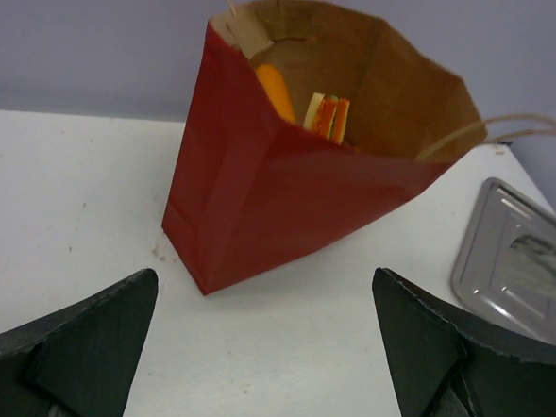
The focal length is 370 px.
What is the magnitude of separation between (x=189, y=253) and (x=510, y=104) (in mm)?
741

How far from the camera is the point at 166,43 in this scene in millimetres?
514

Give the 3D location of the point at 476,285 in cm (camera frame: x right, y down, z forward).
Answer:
(31.6, 12.3, 57.2)

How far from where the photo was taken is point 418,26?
0.564 metres

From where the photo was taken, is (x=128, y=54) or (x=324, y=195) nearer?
(x=324, y=195)

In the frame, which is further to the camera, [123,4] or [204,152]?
[123,4]

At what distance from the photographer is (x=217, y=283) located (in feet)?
1.382

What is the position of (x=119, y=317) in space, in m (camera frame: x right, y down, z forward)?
(-0.048, 0.033, 0.113)

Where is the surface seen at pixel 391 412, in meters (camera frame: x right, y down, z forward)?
(0.133, 0.240, 0.421)

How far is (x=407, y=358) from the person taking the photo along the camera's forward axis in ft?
0.359

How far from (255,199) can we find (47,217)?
28.7 centimetres

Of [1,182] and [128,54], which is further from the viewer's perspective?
[128,54]

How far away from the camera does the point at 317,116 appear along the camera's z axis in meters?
0.444

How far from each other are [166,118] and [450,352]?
1.969 feet

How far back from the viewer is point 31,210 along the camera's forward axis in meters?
0.442

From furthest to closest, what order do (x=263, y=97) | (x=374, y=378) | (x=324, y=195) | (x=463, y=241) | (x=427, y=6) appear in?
1. (x=463, y=241)
2. (x=427, y=6)
3. (x=374, y=378)
4. (x=324, y=195)
5. (x=263, y=97)

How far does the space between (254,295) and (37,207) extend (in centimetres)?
28.2

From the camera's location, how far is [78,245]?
0.433 metres

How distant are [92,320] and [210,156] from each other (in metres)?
0.252

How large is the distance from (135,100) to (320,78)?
291mm

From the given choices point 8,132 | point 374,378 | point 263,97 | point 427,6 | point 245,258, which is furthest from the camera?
point 427,6

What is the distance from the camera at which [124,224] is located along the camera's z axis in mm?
465

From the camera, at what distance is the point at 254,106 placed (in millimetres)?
273
